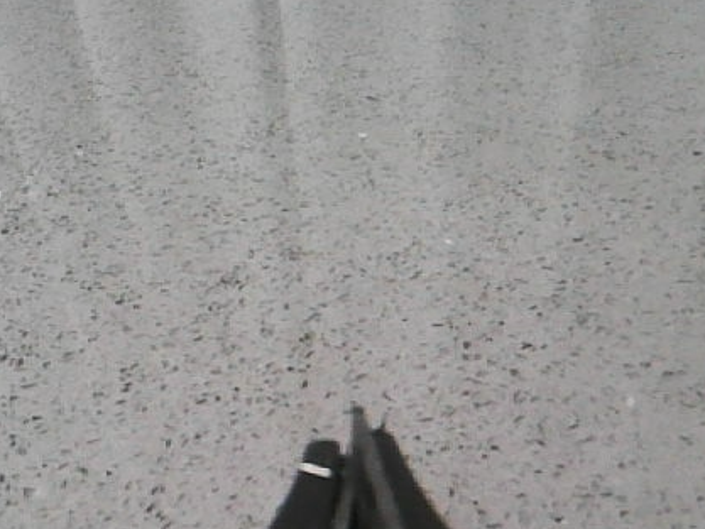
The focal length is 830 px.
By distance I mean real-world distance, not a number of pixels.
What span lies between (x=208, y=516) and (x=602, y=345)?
10.5cm

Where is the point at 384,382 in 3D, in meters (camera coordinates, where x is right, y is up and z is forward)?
(0.008, -0.029, 0.203)

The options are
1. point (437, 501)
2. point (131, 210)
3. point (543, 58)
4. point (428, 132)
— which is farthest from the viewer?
point (543, 58)

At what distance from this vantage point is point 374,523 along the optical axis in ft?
0.290

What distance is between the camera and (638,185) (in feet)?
0.905

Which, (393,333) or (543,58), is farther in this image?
(543,58)

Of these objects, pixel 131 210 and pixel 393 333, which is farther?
pixel 131 210

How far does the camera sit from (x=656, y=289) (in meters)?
0.229

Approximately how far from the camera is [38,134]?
0.330 metres

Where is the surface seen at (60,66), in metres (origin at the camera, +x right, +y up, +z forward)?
(-0.137, 0.092, 0.391)

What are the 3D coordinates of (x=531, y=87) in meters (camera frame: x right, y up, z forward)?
(0.074, 0.073, 0.345)

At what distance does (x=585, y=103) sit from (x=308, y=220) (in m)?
0.132

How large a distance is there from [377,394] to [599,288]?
0.241 ft

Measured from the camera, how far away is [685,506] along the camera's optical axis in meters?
0.170

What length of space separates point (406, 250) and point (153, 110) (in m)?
0.148

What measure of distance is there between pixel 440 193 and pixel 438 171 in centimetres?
1.5

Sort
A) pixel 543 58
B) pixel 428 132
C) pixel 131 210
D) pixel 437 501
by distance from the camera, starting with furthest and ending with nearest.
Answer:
pixel 543 58
pixel 428 132
pixel 131 210
pixel 437 501

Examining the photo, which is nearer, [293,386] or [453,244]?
[293,386]

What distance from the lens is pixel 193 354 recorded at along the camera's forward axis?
0.704 ft

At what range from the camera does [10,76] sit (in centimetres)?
38.1

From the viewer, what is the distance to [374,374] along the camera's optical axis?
0.675ft

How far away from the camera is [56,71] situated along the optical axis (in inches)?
15.14

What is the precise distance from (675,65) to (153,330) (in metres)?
0.253
